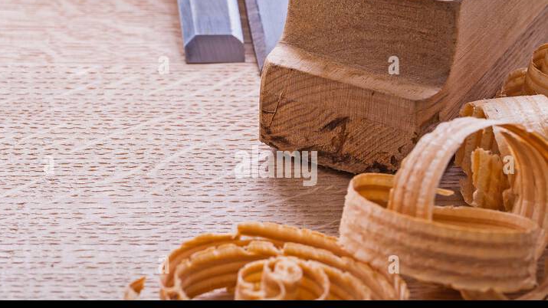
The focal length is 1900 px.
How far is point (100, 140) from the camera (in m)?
0.567
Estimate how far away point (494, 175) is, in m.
0.531
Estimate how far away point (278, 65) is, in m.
0.543
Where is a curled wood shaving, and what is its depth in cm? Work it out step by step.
Pixel: (274, 267)
Edge pixels: (168, 261), (404, 283)
Size in the image = sqrt((404 - 168)**2 + (283 - 261)**2) = 237 px
True size ~ 6.4 cm
Distance from the camera = focal length * true size / size in the image = 1900 * 6.4 / 237 = 51.3 cm
